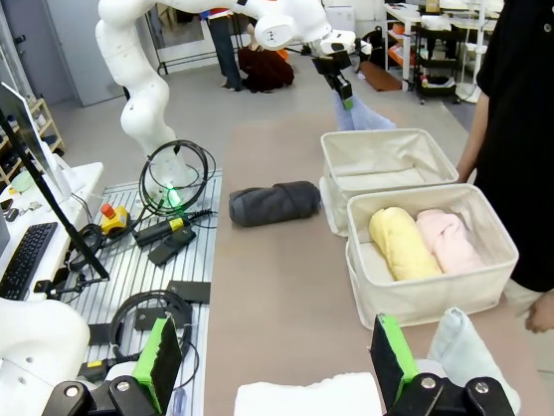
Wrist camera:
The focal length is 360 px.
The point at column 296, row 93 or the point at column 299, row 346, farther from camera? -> The point at column 296, row 93
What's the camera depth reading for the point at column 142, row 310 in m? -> 0.86 m
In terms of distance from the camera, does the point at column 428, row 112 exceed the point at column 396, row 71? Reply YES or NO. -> NO
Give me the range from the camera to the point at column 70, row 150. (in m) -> 3.16 m
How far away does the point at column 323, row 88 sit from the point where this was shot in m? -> 3.47 m
